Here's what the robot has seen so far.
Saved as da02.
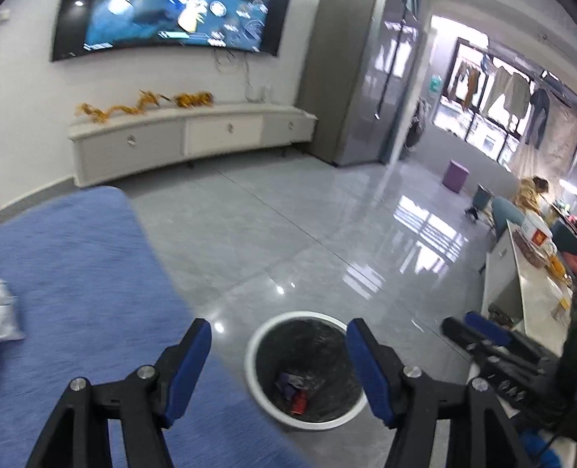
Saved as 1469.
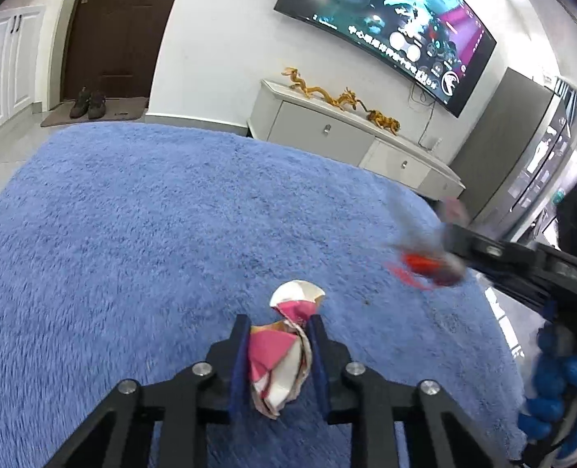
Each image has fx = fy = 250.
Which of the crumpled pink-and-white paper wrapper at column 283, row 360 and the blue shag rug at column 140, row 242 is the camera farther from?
blue shag rug
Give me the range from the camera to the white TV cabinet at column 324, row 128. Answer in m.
1.21
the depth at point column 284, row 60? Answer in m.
1.14
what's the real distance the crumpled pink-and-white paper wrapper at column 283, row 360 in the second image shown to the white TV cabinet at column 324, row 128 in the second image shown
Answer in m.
1.28
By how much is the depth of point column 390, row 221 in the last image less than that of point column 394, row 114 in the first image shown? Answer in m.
1.99
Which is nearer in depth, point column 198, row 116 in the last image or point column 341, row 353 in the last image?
point column 341, row 353 in the last image
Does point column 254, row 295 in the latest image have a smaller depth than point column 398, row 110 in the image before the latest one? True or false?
true
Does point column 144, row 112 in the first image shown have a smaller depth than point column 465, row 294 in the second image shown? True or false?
false
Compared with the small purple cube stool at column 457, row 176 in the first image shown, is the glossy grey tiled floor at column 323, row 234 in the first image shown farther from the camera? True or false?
false
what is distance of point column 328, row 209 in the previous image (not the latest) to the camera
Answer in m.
1.46
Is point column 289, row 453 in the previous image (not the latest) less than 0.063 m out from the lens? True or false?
false
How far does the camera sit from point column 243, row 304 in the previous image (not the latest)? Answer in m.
0.81
